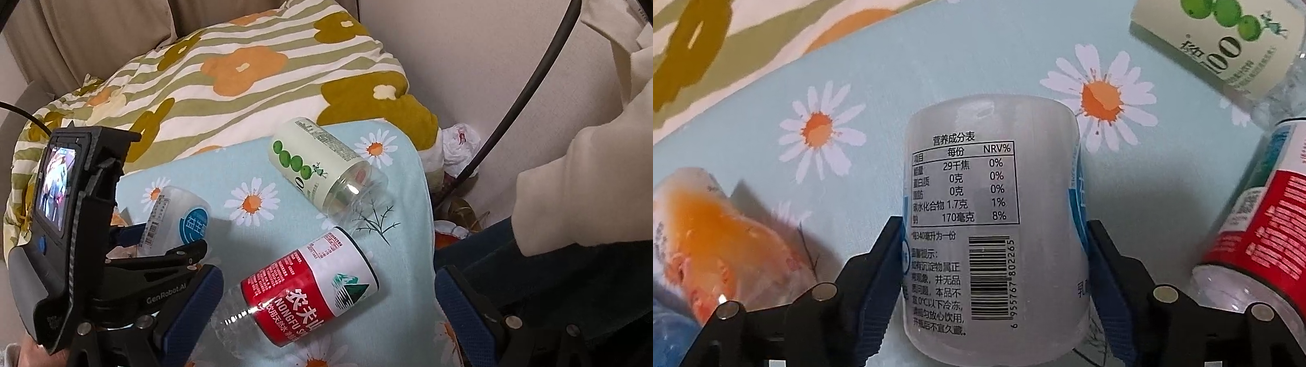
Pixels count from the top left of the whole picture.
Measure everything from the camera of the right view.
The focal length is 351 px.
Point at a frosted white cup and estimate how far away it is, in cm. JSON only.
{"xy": [994, 226], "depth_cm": 8.5}
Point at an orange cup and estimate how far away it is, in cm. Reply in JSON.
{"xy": [715, 237], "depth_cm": 10.1}
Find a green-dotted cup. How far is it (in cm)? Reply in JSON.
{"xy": [1227, 33], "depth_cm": 13.3}
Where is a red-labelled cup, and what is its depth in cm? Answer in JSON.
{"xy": [1290, 226], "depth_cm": 9.6}
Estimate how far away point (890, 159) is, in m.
0.16
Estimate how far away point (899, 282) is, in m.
0.10
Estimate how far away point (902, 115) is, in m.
0.17
